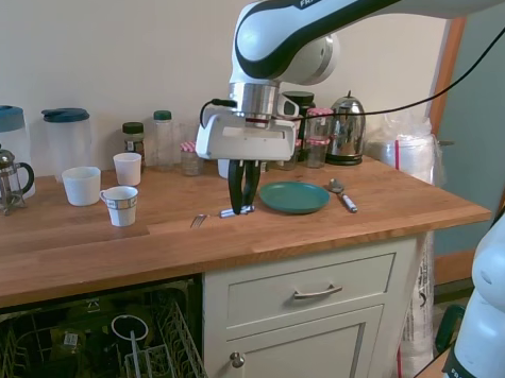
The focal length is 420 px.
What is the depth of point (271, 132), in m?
0.749
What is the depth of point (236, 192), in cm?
74.9
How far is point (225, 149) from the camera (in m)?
0.701
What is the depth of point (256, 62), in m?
0.569
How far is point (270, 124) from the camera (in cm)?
73.8
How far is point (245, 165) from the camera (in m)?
0.739
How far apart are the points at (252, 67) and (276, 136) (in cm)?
20.2
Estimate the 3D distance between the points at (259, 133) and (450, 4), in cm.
32.6
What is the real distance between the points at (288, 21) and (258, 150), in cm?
24.3
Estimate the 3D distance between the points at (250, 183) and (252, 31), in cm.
27.1
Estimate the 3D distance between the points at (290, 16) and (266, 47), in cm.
4.6
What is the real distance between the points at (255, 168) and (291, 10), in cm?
28.3
